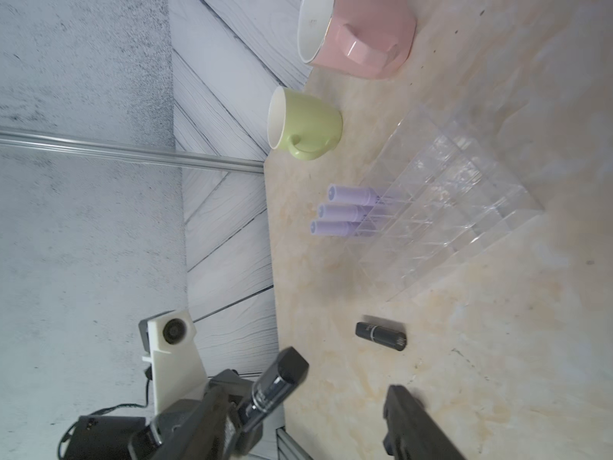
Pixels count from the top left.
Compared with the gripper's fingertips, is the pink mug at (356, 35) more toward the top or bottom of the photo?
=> Top.
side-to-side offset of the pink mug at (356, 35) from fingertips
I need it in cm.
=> 4.4cm to the right.
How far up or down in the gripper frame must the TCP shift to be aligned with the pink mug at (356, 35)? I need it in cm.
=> 14.3cm up.
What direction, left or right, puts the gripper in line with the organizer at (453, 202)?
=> Right.
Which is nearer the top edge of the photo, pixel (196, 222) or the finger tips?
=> Pixel (196, 222).
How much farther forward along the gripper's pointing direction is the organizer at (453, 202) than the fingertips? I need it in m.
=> Roughly 0.170m.
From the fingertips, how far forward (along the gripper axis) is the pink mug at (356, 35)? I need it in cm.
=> Roughly 23.0cm.
